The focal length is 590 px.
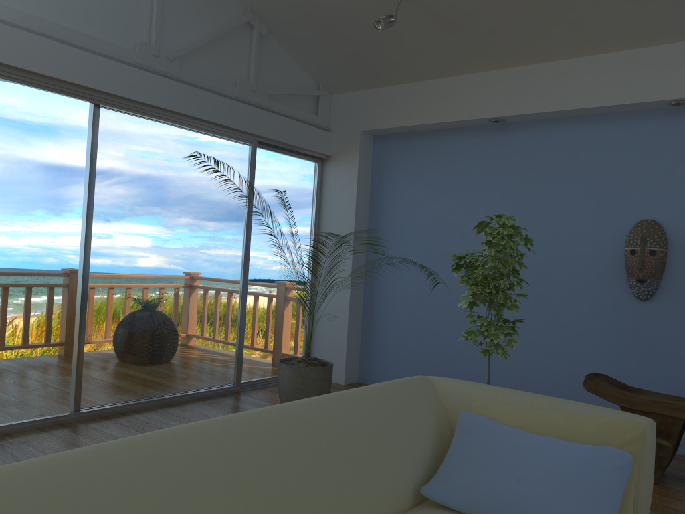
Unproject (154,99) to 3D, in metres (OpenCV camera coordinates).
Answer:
(-1.22, -1.02, 3.85)

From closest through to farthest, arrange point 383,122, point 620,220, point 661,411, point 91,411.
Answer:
point 661,411 → point 91,411 → point 620,220 → point 383,122

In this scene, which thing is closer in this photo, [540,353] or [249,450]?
[249,450]

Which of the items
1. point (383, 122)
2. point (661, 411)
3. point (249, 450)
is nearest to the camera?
point (249, 450)

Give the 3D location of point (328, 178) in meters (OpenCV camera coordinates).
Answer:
(-0.12, -0.70, 5.32)

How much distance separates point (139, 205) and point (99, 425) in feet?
4.56

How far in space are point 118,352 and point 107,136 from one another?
4.49 feet

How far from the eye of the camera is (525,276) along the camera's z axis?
438 cm

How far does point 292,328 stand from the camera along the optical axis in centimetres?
519

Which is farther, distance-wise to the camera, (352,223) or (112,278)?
(352,223)

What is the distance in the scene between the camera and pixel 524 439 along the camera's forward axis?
1.83m

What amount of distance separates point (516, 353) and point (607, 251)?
3.20ft

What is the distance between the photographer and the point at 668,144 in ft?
12.6

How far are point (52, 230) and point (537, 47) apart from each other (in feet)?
10.9

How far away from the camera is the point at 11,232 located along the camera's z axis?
128 inches

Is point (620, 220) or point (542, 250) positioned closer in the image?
point (620, 220)

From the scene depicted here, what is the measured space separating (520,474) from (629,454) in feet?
1.02

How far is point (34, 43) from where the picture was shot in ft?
10.6

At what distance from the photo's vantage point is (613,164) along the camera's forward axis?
404 cm

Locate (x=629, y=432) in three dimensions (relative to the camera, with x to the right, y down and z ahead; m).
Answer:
(0.85, 0.52, 1.75)

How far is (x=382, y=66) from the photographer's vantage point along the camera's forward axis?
4732mm

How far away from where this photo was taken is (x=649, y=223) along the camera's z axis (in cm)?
384

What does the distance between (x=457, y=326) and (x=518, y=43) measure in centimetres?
214
